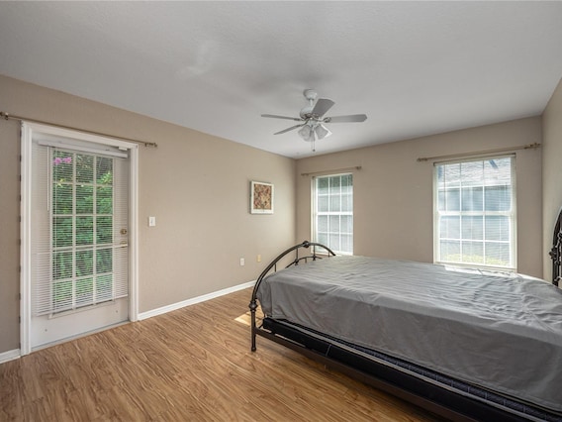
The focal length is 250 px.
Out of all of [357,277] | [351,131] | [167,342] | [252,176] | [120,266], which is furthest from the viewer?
[252,176]

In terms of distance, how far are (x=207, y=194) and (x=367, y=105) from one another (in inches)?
103

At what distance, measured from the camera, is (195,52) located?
1.95 meters

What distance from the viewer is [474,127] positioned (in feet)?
11.1

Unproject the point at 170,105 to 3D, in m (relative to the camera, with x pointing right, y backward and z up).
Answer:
(-1.26, -2.92, 1.22)

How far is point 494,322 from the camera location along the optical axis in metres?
1.27

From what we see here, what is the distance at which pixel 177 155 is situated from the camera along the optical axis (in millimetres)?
3551

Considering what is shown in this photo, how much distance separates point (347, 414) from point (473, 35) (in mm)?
2725

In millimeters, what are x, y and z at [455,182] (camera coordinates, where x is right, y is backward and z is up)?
(2636, -3587, 425)

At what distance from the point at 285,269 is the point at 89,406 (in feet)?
5.69

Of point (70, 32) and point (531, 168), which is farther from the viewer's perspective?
point (531, 168)

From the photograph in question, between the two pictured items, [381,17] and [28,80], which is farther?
[28,80]

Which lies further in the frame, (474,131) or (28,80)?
(474,131)

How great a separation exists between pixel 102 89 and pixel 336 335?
10.4 ft

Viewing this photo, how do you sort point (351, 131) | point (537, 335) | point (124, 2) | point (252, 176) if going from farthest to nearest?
1. point (252, 176)
2. point (351, 131)
3. point (124, 2)
4. point (537, 335)

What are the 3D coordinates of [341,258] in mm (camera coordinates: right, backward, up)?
(815, -3230, -620)

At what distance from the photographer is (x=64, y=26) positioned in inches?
68.3

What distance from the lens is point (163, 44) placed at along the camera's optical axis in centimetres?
188

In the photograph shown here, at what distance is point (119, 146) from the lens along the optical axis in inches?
119

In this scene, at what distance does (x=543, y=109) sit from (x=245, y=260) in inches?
183

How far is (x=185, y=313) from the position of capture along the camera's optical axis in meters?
3.34

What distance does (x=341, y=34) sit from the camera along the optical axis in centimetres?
170

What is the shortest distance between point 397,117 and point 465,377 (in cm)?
283
